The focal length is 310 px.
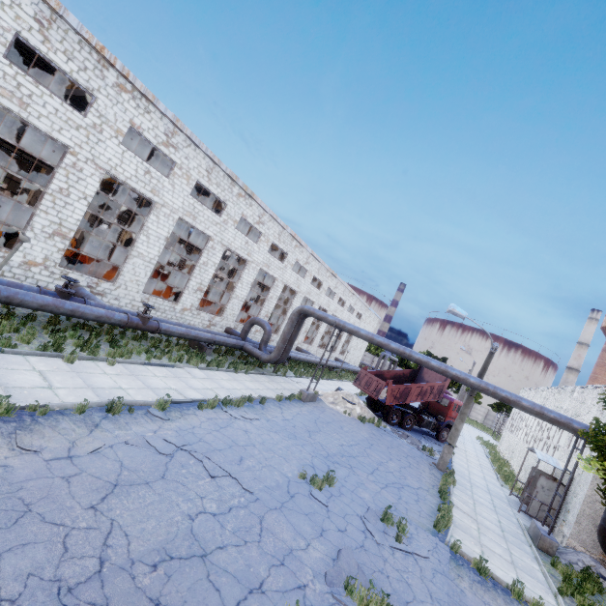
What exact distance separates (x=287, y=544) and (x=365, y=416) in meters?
14.4

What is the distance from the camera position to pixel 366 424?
65.1 ft

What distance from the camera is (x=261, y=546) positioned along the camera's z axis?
6.08 metres

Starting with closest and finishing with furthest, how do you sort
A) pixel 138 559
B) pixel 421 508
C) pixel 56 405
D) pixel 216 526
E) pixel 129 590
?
pixel 129 590 → pixel 138 559 → pixel 216 526 → pixel 56 405 → pixel 421 508

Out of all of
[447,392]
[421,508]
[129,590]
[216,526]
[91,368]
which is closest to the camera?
[129,590]

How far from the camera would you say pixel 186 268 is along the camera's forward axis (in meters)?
42.5

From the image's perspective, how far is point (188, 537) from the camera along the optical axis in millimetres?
5533

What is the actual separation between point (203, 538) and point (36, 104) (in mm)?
16312

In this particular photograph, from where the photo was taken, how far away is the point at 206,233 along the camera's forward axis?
2092 cm

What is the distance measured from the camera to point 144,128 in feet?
51.3

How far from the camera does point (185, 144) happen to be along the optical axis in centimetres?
1762

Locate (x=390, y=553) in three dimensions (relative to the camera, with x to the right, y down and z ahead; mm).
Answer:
(2208, 6270, 7743)

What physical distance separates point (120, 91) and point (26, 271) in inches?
363

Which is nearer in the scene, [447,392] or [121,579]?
[121,579]

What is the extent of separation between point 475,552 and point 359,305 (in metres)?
41.0

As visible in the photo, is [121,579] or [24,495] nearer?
[121,579]

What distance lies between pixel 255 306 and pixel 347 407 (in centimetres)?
3980

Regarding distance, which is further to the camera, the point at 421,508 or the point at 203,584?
the point at 421,508

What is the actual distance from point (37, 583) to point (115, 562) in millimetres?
931

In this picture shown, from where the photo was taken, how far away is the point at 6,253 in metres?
13.1

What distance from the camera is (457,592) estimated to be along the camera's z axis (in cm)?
740

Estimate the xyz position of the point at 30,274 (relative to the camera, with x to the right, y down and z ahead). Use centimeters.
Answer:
(-1225, -130, 1398)

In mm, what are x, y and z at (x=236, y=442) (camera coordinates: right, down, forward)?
(-2098, 4392, 9775)
